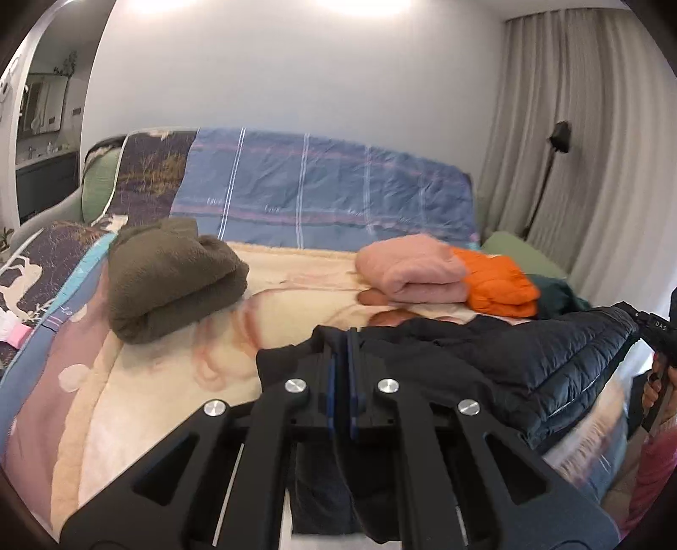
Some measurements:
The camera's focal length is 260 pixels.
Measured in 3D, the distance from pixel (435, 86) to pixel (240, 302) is 1608 mm.
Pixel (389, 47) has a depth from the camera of 1090 mm.
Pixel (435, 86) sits 1236 mm from the camera.
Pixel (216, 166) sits 1015 mm from the camera.
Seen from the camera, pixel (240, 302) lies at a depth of 489 mm.
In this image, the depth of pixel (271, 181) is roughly 1086 mm.
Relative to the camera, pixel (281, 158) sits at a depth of 1108 mm.
